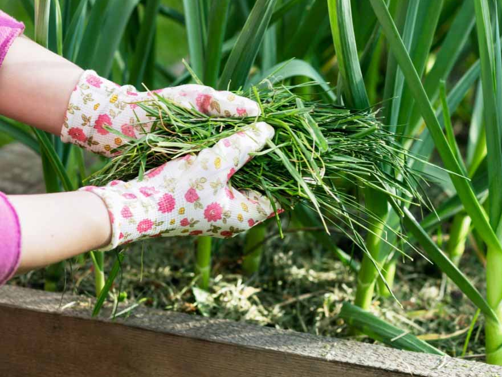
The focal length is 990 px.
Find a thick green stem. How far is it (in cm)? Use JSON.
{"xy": [498, 306], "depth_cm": 108.3}
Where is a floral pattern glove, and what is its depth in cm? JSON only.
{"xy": [130, 118], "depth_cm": 101.4}
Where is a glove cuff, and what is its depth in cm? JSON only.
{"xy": [112, 211], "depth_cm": 90.6}
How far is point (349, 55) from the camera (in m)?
0.986
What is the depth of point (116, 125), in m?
1.018
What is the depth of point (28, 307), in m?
1.097
